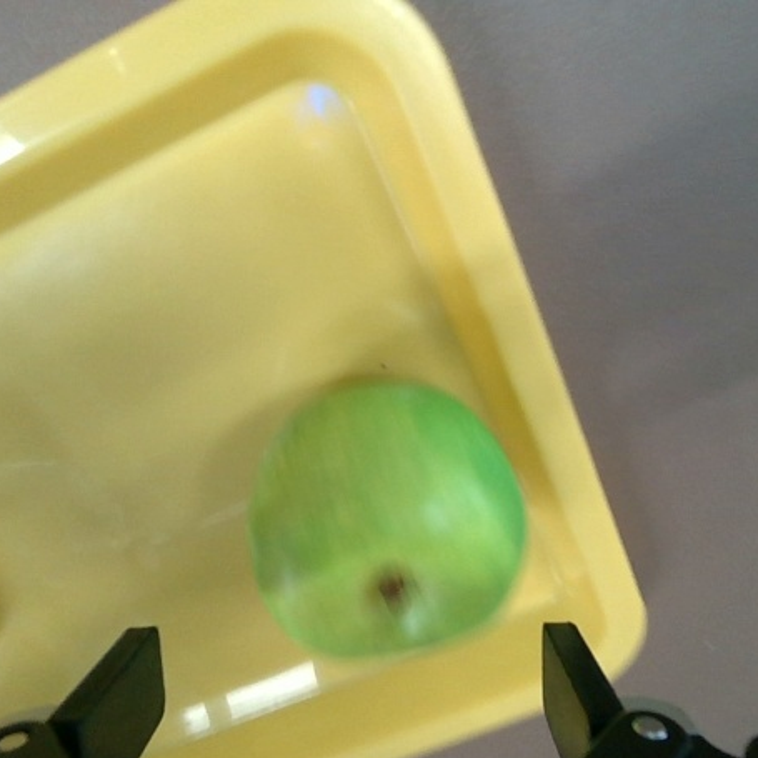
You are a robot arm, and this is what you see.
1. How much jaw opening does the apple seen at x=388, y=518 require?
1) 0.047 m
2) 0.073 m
2) 0.073 m
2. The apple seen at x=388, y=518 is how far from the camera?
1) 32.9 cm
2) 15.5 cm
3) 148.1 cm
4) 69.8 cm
2) 15.5 cm
